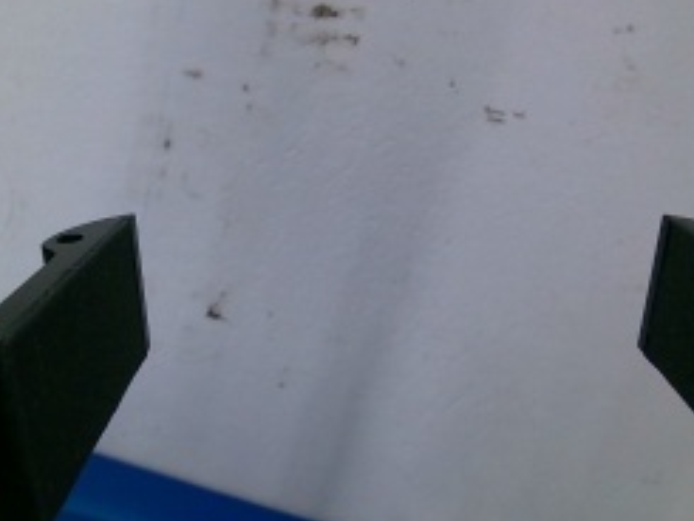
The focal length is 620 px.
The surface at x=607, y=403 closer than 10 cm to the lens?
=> No
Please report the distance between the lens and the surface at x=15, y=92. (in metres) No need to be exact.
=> Approximately 0.26 m
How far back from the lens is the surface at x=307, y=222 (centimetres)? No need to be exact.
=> Approximately 26 cm
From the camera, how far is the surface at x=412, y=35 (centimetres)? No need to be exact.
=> Approximately 24 cm
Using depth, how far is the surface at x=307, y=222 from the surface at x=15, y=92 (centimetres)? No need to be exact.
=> Approximately 14 cm
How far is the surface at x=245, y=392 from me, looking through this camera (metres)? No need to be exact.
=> Approximately 0.27 m
